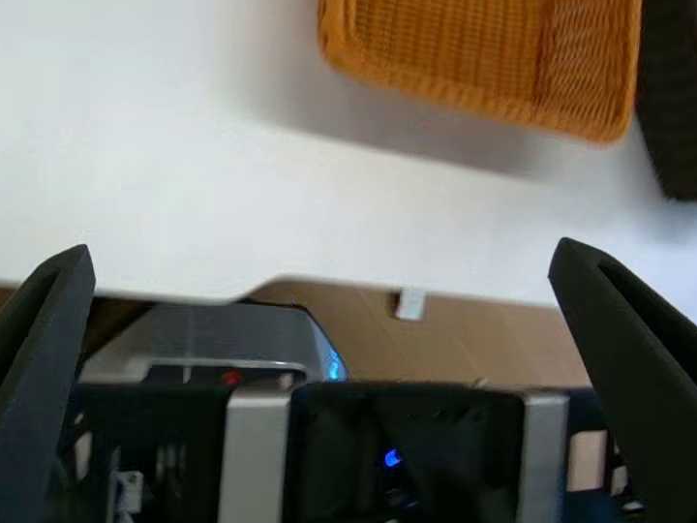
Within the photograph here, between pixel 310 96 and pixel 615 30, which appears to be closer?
pixel 310 96

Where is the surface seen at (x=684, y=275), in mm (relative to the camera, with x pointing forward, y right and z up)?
(753, 382, -17)

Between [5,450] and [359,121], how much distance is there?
0.474 m

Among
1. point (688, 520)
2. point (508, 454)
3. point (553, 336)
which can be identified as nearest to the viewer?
point (688, 520)

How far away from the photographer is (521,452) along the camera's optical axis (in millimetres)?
627

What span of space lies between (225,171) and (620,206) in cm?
44.3

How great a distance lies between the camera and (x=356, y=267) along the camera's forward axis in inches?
20.41

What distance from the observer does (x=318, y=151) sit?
19.83 inches

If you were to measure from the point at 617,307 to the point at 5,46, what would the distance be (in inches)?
16.15

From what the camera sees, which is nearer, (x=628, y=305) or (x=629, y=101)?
(x=628, y=305)

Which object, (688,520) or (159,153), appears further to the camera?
(159,153)

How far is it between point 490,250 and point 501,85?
0.499 ft

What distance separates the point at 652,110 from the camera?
675 millimetres

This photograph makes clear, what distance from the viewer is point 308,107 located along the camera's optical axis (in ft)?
1.644

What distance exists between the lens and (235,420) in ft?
1.547

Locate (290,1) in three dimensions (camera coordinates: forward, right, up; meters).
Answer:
(0.497, -0.046, 0.204)

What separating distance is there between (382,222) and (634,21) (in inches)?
10.58

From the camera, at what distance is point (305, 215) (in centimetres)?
49.5

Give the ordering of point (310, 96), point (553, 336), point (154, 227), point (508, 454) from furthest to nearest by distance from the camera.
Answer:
point (553, 336), point (508, 454), point (310, 96), point (154, 227)

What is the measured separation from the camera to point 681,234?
0.751 meters

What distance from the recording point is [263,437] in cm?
48.4

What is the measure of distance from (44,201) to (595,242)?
20.89 inches

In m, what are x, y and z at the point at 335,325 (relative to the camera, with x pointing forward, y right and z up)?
(1.307, -0.030, -0.135)
